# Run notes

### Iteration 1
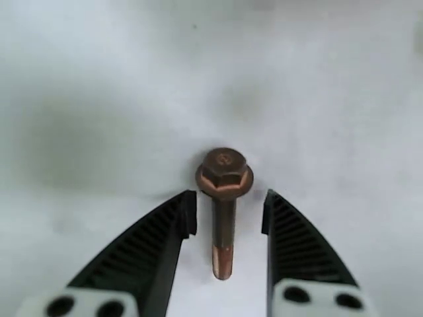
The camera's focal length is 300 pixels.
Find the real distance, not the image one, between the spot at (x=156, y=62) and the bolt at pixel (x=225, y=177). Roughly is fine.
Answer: 5 cm

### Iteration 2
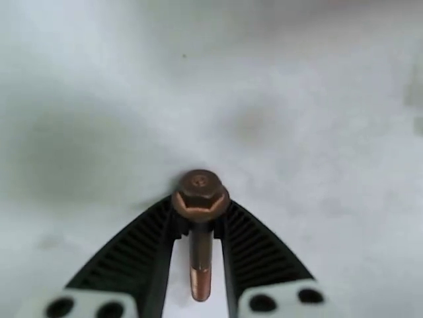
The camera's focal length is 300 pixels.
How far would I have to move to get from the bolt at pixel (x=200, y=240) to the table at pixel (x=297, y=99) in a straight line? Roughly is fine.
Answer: 7 cm
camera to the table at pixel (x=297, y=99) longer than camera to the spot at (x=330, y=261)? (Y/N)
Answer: N
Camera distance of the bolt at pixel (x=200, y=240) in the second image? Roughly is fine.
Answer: 12 cm

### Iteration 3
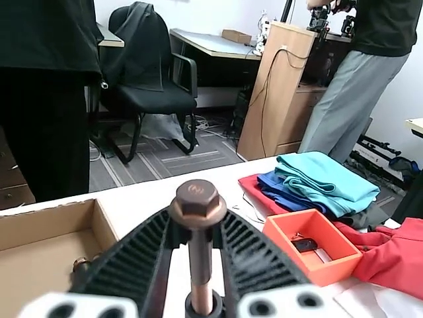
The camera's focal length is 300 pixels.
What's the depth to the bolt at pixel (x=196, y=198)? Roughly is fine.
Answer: 12 cm
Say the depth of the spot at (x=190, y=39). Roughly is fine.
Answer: 195 cm
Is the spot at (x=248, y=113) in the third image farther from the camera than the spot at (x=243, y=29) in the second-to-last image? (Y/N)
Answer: Y
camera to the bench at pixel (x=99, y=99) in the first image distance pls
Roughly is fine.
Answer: 11 cm

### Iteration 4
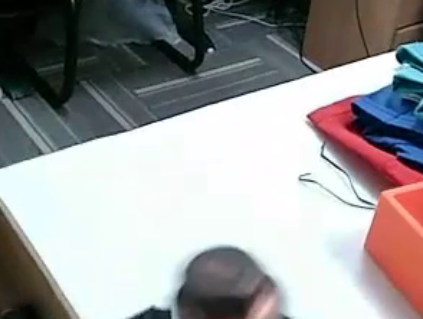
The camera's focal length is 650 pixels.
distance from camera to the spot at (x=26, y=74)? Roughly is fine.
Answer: 186 cm
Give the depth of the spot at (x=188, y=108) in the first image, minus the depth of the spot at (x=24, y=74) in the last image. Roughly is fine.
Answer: -176 cm

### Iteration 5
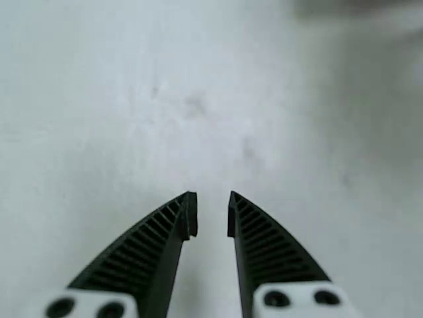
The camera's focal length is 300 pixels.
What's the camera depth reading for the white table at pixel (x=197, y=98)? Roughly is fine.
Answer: 20 cm
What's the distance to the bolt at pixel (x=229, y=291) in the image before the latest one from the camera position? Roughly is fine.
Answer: 12 cm
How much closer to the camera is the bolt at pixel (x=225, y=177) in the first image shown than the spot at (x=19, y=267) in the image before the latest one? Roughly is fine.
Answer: 25 cm
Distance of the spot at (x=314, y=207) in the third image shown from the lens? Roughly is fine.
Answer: 51 cm
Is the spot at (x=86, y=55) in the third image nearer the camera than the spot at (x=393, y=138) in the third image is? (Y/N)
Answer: Y
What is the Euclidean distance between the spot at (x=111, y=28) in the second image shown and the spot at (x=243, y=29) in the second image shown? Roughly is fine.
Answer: 4 cm
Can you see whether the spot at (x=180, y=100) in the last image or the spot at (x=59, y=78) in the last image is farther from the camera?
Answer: the spot at (x=59, y=78) in the last image
